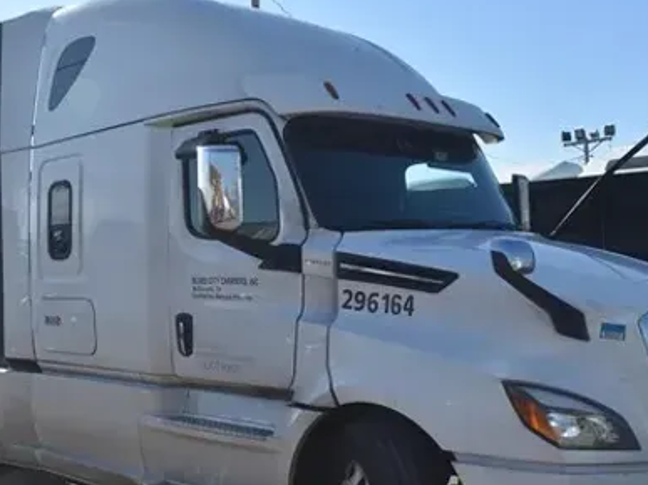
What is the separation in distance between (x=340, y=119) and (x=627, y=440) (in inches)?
93.4

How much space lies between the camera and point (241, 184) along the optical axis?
17.0 feet

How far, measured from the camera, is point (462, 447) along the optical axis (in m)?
4.19

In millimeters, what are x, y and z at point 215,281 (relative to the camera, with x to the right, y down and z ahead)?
(-625, 226, 5439)

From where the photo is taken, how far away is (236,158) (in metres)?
5.04

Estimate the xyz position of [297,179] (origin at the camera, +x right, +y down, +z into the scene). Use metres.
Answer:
(-0.15, -0.34, 5.13)

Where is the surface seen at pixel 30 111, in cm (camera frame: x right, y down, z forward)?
(-220, -99, 711)

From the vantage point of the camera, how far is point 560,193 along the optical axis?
944 cm

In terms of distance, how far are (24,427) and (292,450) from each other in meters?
2.97

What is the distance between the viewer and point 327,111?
5.30 meters

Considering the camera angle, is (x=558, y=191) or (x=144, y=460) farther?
(x=558, y=191)

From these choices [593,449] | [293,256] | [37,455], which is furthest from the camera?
[37,455]

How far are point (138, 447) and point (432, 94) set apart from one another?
9.43ft

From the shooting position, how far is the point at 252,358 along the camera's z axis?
205 inches

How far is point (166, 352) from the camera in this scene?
226 inches

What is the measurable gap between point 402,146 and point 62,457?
3.20m

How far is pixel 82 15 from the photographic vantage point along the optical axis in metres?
6.65

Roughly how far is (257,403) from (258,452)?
0.28 metres

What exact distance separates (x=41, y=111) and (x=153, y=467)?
283cm

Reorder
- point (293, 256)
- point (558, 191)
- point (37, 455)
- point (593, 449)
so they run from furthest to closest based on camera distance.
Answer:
point (558, 191), point (37, 455), point (293, 256), point (593, 449)

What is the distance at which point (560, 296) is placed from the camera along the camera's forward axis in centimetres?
425

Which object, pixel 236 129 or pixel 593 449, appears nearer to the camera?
pixel 593 449

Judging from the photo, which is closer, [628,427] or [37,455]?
[628,427]
